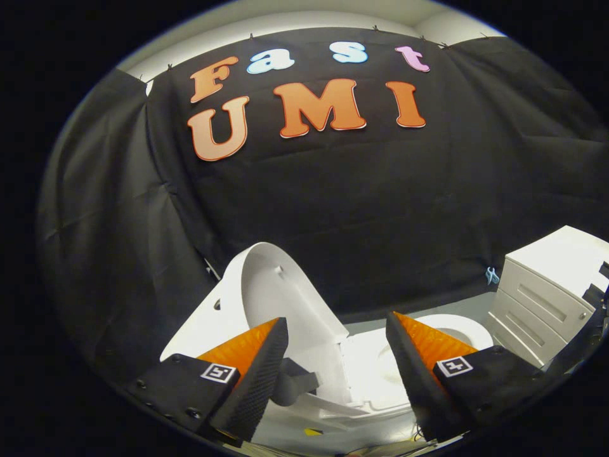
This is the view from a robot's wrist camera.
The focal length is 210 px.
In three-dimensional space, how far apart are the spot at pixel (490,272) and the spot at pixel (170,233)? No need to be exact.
180 cm

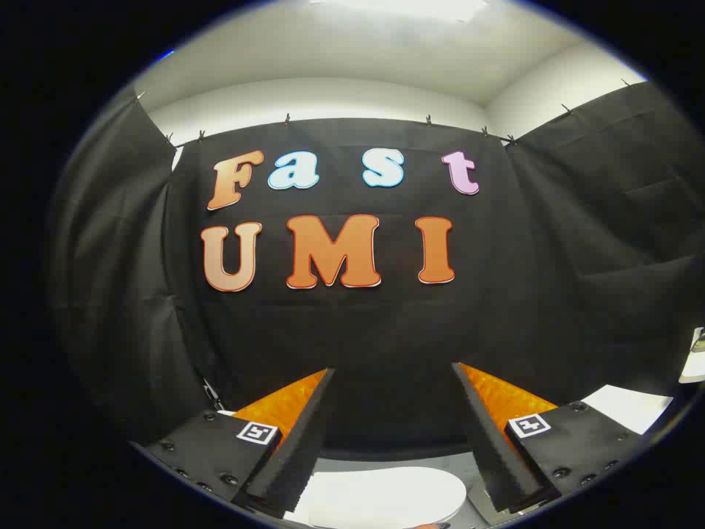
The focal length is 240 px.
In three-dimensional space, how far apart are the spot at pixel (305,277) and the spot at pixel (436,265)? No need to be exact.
55 cm

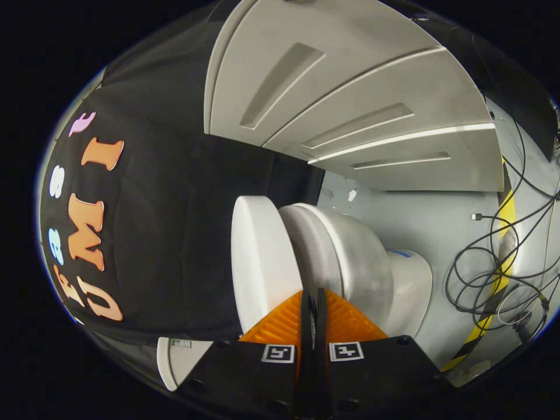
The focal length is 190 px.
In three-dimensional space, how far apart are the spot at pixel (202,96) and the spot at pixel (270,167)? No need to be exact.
58 cm

